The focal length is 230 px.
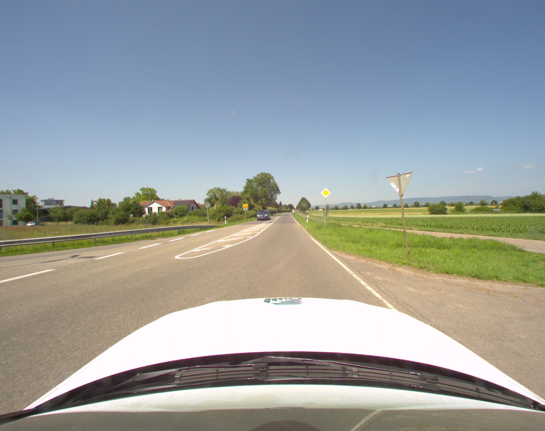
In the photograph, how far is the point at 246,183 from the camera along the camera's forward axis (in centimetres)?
7850

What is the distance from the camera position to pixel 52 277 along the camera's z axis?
6.57m

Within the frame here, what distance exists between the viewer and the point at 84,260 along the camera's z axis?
30.0 ft

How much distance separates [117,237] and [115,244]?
5.22 ft

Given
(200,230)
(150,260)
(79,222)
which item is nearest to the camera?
(150,260)

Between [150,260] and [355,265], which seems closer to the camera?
[355,265]

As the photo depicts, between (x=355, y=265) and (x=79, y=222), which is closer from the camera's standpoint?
(x=355, y=265)

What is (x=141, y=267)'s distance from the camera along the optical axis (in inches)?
276

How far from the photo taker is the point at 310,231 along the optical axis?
16.7 metres

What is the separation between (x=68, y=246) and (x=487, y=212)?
93.1 m

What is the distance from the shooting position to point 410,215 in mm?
68895

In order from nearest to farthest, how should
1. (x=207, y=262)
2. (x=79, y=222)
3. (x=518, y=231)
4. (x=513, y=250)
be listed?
1. (x=207, y=262)
2. (x=513, y=250)
3. (x=518, y=231)
4. (x=79, y=222)

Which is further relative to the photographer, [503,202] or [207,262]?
[503,202]

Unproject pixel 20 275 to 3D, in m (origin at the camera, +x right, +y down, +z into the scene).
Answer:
(-7.26, 1.69, 7.06)

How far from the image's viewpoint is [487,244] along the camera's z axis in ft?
33.2

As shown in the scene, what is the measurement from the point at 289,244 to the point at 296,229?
9105mm

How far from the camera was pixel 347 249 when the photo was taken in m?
8.63

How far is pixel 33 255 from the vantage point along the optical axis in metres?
11.6

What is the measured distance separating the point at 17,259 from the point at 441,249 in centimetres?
1816

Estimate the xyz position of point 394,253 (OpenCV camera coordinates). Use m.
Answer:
(4.04, 1.22, 7.69)

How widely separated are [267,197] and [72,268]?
69431 mm

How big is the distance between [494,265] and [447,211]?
76.3 m

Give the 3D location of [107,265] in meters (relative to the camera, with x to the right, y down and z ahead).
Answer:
(-5.36, 1.59, 7.83)
